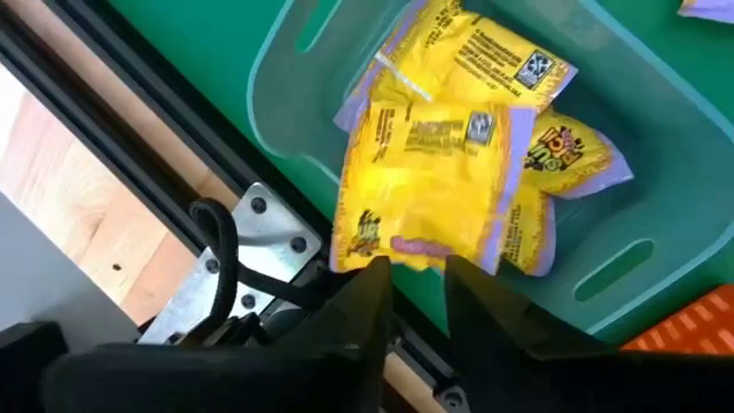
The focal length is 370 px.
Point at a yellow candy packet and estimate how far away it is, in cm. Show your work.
Location: (431, 171)
Endpoints: (341, 186), (514, 189)
Size in pixels = sqrt((514 - 341)**2 + (189 - 186)**2) = 173 px
Actual size ~ 7.1 cm
Depth = focal length * actual size / size in pixels = 370 * 7.1 / 173 = 15.2 cm
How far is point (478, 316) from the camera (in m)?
0.073
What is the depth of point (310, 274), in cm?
20.5
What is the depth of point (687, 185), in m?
0.160
